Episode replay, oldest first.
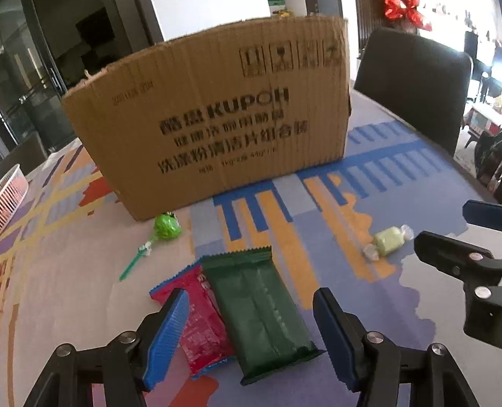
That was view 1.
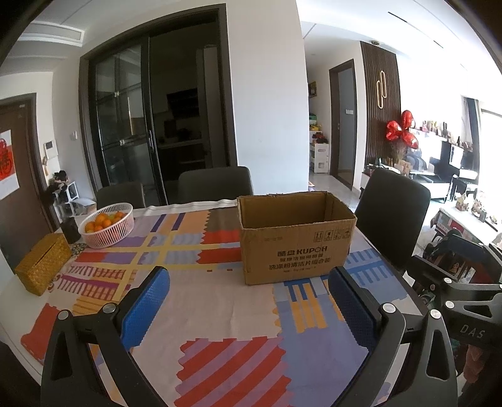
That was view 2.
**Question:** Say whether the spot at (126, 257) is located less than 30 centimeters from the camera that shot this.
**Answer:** Nope

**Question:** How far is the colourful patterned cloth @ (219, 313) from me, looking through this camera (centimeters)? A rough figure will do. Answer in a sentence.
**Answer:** That's 34 centimeters.

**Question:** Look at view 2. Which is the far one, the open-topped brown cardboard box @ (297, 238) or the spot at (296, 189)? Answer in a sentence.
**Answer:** It would be the spot at (296, 189).

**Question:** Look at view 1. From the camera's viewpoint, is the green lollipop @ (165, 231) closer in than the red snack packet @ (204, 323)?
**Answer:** Nope

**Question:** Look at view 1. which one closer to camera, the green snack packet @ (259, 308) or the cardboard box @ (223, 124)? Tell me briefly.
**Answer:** The green snack packet, it seems.

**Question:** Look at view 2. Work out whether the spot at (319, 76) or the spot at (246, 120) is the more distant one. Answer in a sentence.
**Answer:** My answer is the spot at (319, 76).

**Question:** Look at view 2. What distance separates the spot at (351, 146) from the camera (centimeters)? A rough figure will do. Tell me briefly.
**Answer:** Looks like 306 centimeters.

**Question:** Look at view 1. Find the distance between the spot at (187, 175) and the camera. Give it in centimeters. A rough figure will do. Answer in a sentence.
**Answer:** The spot at (187, 175) sits about 20 centimeters away.

